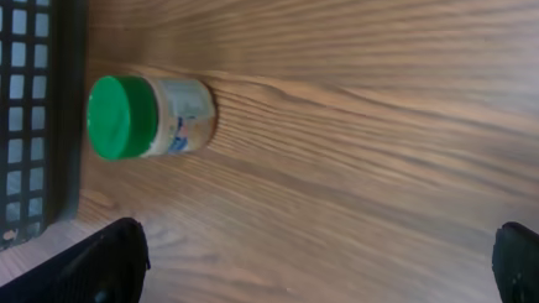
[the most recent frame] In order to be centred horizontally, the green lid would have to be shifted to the right.
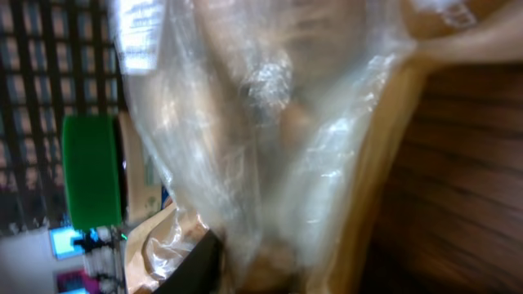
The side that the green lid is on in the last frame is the left.
